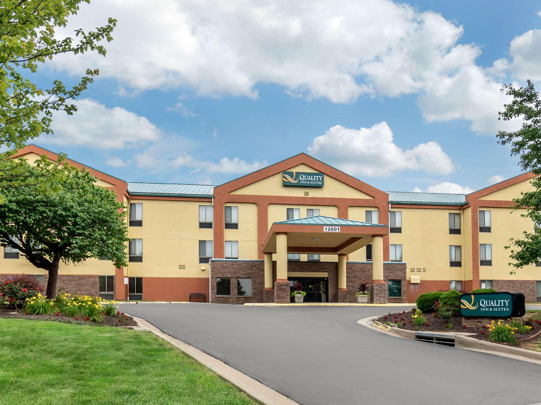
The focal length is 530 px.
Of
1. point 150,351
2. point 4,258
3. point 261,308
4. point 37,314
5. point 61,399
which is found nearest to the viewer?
point 61,399

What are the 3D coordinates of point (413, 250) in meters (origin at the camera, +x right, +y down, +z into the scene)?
(11.97, 4.02, 44.03)

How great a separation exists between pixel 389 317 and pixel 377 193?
23.5 m

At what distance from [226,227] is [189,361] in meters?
31.3

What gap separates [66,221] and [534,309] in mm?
20754

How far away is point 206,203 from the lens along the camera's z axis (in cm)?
4150

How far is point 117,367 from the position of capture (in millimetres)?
9324

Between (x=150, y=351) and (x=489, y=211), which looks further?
(x=489, y=211)

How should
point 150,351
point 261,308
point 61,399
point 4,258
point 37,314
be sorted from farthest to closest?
point 4,258, point 261,308, point 37,314, point 150,351, point 61,399

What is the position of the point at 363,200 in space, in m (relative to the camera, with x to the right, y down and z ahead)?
(7.56, -0.14, 43.03)

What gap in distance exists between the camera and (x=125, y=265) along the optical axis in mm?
25720

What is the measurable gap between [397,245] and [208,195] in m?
16.1

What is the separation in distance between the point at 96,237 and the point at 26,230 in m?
2.73

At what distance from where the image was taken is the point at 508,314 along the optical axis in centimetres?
1553

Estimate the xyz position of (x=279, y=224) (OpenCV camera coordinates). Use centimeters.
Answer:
(56, 138, 3243)

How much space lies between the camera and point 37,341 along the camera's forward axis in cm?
1176

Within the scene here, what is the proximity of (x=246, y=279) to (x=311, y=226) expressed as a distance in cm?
1003

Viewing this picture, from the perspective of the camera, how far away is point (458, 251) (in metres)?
44.6

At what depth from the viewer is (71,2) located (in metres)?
8.91

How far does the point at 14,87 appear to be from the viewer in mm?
9191

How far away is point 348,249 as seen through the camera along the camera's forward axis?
38663 millimetres

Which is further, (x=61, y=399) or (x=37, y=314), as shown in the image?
(x=37, y=314)

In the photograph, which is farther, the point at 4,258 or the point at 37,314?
the point at 4,258
